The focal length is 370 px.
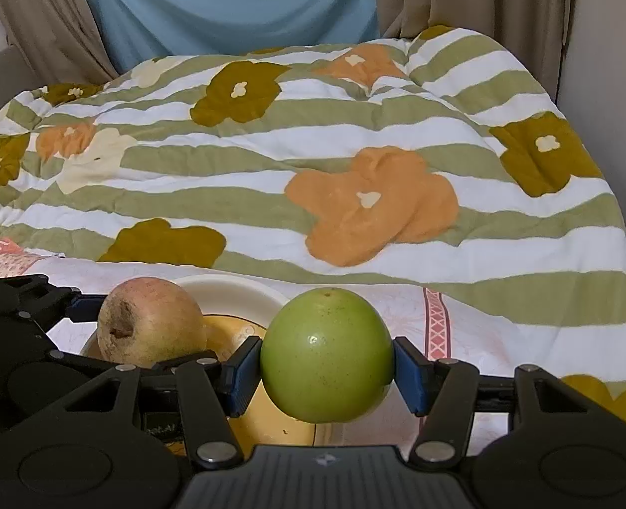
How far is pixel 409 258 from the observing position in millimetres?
521

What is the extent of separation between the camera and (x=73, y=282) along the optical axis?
13.01 inches

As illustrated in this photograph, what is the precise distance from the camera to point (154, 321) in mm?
197

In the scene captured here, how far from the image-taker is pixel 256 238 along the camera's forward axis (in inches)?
22.52

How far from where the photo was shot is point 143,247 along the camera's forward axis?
615 millimetres

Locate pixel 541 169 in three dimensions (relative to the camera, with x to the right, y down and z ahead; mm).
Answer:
(409, -154, 567)

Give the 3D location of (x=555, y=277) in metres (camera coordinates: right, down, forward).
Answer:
(0.317, 0.030, 0.412)

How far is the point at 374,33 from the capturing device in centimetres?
117.8

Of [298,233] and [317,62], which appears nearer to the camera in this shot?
[298,233]

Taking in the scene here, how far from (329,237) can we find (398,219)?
107mm

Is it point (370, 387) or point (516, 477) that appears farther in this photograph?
point (370, 387)

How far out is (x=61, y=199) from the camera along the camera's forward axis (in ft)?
2.54

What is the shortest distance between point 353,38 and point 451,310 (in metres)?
1.25

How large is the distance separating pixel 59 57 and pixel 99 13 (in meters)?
0.26

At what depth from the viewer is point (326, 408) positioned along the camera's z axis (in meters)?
0.11

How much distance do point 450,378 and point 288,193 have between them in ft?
1.81

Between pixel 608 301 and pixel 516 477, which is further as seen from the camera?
pixel 608 301
